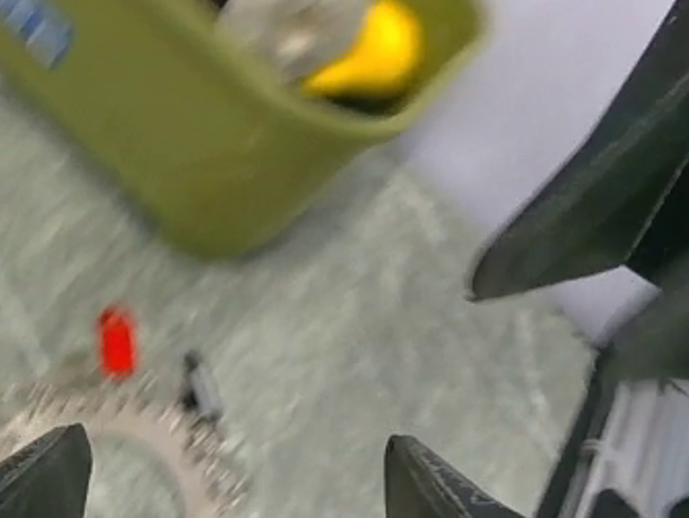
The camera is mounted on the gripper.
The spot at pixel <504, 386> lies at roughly 26 inches from the camera.
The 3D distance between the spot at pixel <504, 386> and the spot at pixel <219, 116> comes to 14 inches.
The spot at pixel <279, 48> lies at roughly 22 inches from the camera.
